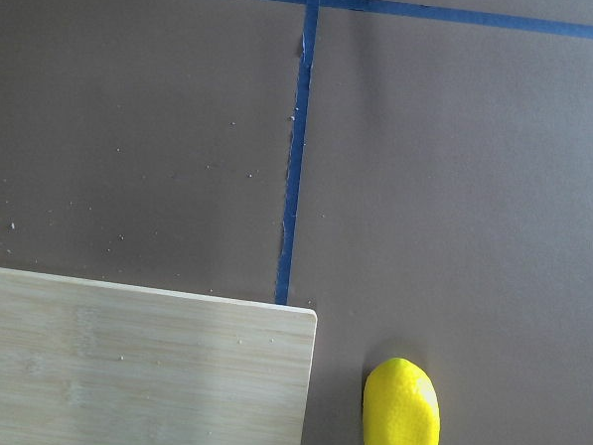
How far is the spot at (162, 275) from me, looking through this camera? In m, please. 0.365 m
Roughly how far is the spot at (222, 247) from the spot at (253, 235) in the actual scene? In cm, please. 2.6 cm
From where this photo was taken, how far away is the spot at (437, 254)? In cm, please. 36.8 cm
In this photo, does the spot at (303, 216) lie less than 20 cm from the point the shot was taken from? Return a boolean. False
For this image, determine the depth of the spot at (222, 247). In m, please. 0.365 m
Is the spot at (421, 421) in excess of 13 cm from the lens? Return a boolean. True
